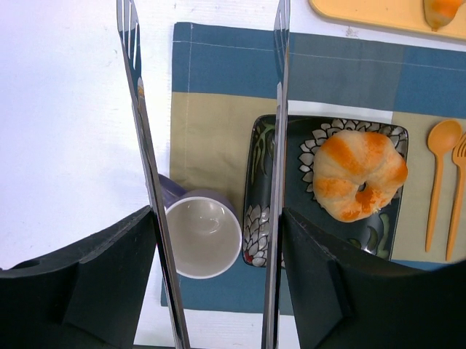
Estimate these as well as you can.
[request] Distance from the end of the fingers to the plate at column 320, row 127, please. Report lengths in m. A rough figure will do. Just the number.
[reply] 0.24
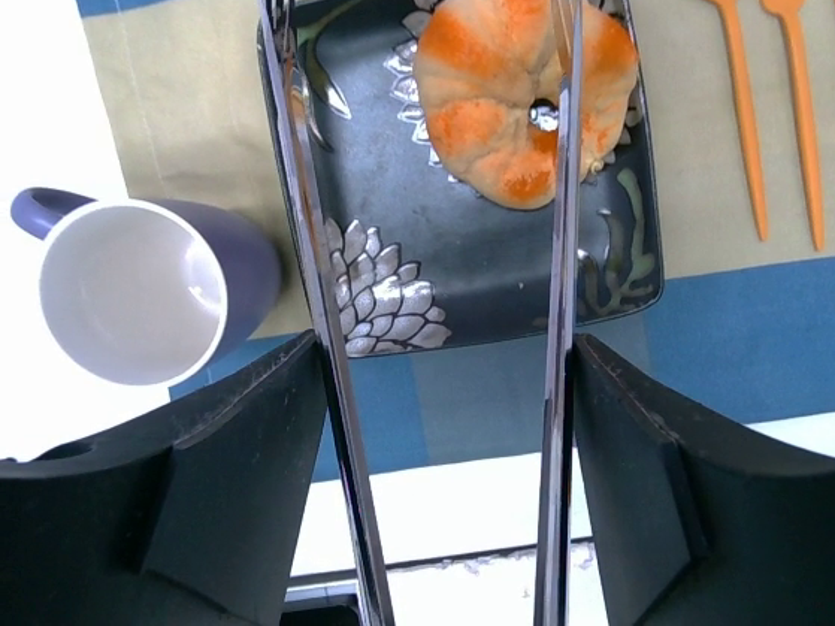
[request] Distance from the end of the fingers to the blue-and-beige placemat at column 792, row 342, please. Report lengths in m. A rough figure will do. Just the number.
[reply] 0.27
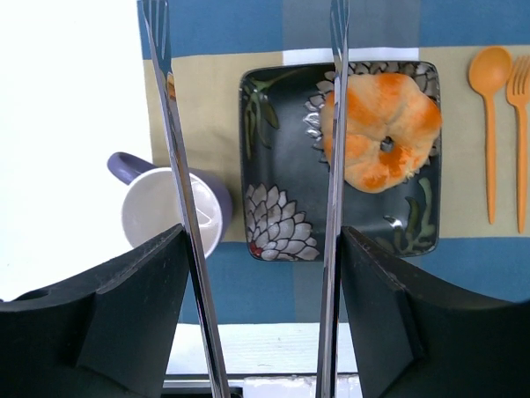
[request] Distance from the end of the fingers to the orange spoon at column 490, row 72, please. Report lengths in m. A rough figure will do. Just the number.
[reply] 0.32
